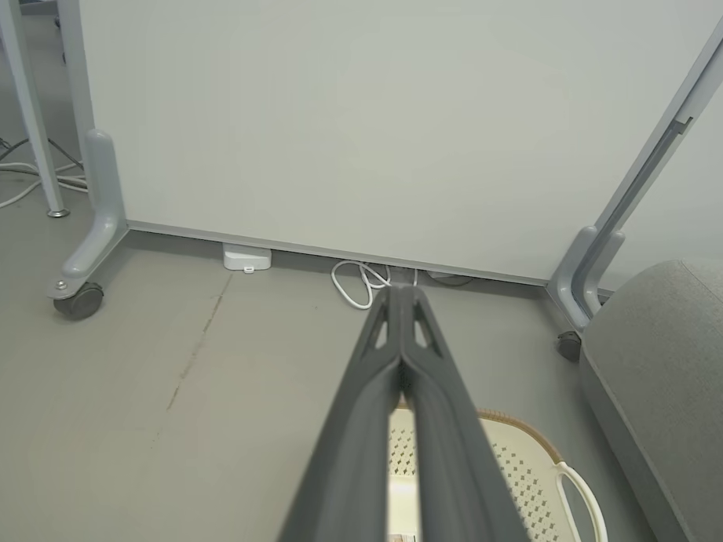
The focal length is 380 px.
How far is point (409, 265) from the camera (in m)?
0.857
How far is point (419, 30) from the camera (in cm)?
57.9
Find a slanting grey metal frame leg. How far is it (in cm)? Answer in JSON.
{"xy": [78, 295], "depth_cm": 58.6}
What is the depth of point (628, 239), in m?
0.895
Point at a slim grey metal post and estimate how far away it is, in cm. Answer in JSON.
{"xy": [573, 285], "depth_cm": 95.5}
